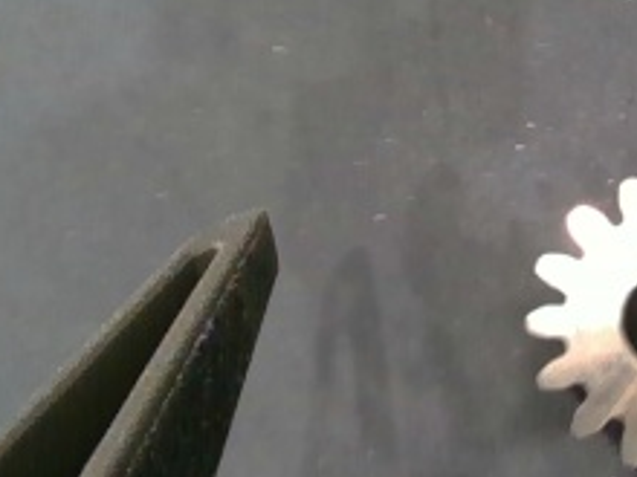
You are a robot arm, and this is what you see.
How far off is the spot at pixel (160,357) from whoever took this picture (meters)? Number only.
0.101
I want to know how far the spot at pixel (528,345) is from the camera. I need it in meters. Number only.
0.154
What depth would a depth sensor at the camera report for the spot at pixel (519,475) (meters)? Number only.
0.153
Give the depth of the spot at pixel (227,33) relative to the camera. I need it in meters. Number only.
0.175
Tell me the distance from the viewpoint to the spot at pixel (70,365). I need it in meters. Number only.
0.101
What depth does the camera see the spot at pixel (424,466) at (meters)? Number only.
0.159
